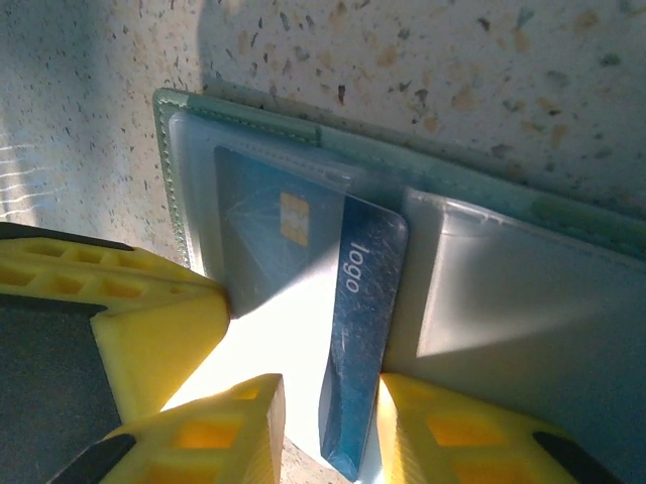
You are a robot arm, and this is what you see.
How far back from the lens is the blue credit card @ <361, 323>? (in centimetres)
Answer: 8.5 centimetres.
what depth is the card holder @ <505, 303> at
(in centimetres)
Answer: 6.5 centimetres.
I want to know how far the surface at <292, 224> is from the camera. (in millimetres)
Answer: 89 millimetres.
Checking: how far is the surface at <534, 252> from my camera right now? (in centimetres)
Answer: 6.0 centimetres.
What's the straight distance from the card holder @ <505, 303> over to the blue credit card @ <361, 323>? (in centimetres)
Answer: 3.0 centimetres.
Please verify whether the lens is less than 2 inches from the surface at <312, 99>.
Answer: No.
